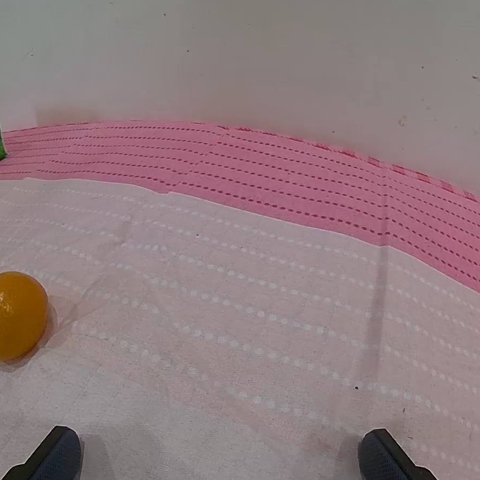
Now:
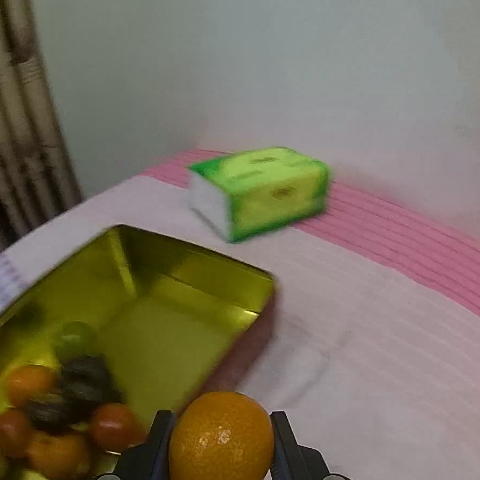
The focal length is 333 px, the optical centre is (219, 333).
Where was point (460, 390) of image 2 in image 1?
[30, 261]
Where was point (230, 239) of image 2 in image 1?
out of view
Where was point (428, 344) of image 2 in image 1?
[16, 229]
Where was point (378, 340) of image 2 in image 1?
out of view
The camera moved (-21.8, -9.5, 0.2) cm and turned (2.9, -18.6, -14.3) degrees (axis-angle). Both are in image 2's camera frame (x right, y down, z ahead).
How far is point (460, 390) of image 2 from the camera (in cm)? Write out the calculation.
In image 1: (30, 261)
Lens distortion: too large to triangulate
Depth by eye ~ 19.7 cm
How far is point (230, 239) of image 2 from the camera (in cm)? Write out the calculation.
In image 1: out of view, so can't triangulate
Depth by eye ~ 32.9 cm
